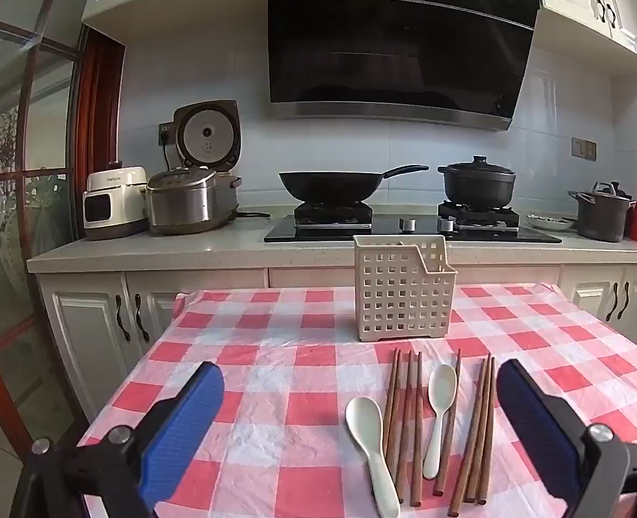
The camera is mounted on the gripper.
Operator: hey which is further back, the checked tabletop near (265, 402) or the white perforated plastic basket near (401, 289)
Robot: white perforated plastic basket
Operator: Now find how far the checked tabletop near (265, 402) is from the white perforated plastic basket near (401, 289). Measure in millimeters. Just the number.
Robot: 242
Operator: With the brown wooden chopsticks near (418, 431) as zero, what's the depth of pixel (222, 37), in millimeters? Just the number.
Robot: 807
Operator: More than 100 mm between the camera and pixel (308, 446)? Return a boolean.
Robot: true
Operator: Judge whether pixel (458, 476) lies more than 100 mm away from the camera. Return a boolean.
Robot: true
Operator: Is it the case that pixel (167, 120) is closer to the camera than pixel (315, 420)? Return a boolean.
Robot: false
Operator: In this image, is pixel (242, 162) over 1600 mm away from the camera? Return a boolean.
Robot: false
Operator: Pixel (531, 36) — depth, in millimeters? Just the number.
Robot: 787
